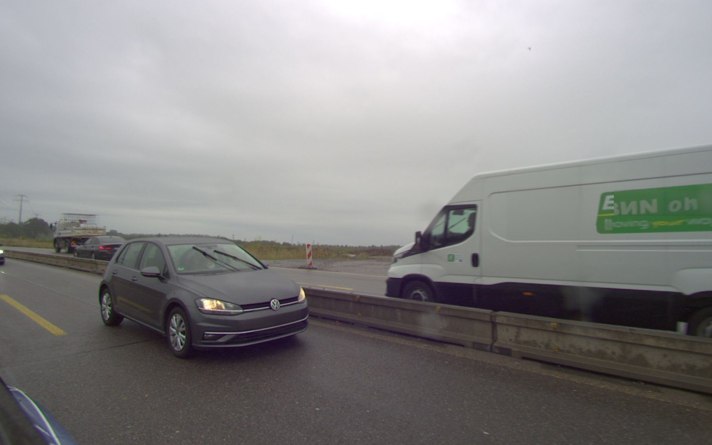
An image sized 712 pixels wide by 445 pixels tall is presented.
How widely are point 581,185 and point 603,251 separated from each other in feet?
3.06

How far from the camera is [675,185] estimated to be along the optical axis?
4816 millimetres

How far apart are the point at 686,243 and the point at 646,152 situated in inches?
46.9

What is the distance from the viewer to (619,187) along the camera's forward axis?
5.20 m

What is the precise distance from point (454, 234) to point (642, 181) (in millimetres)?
2700

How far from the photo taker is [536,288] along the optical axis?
18.8 feet

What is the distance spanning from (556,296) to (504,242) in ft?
3.49

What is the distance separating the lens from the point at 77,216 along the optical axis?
110 feet

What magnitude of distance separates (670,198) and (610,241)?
0.81 m

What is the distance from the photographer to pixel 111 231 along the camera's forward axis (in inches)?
1295

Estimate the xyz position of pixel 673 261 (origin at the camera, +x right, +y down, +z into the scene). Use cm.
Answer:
(384, 46, 475)

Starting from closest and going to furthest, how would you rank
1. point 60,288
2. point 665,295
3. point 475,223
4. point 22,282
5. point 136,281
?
point 665,295 → point 136,281 → point 475,223 → point 60,288 → point 22,282

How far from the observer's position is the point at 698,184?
4.68 meters

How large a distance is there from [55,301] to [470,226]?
946 cm

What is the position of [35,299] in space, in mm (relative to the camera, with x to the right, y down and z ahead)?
(-7731, 1794, 9429)

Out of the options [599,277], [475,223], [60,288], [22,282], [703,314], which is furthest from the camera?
[22,282]

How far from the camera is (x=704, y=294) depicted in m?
4.51

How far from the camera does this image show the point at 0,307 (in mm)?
8409

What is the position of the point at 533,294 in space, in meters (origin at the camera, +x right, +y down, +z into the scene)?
(2.60, 1.02, 5.73)

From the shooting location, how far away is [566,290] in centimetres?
548

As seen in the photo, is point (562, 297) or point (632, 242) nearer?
point (632, 242)

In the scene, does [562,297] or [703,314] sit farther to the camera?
[562,297]

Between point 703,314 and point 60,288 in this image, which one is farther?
point 60,288
